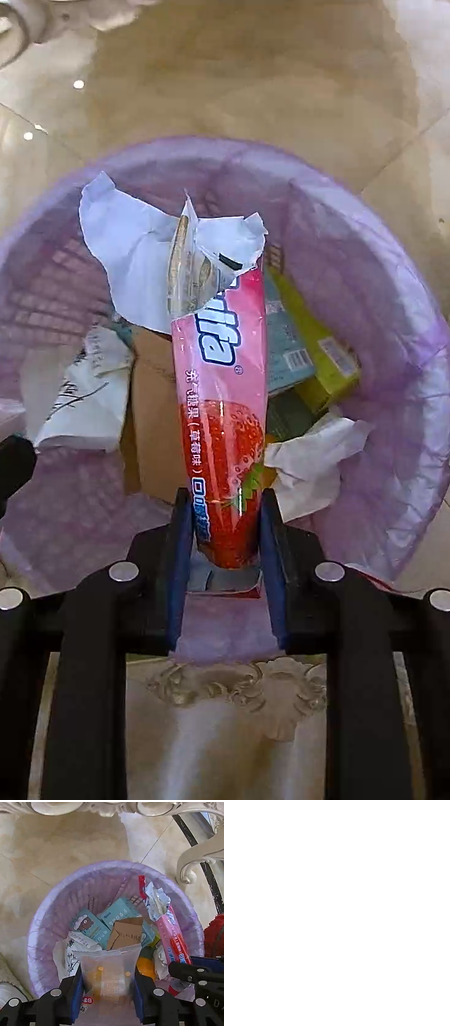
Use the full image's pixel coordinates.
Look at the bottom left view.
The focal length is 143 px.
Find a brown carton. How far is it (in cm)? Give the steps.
Pixel: (126, 931)
Endpoints: (110, 935), (142, 930)
Span in pixels = √((142 − 110)² + (935 − 930)²) = 32 px
Physical span ≈ 4.1 cm
Depth = focal length × physical span / span in pixels = 143 × 4.1 / 32 = 18.3 cm
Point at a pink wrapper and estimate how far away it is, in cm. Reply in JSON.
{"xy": [173, 934], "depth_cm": 14.5}
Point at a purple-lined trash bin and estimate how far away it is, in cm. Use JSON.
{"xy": [42, 930], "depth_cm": 15.5}
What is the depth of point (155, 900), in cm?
15.2
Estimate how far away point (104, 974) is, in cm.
9.4
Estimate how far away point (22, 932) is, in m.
0.353
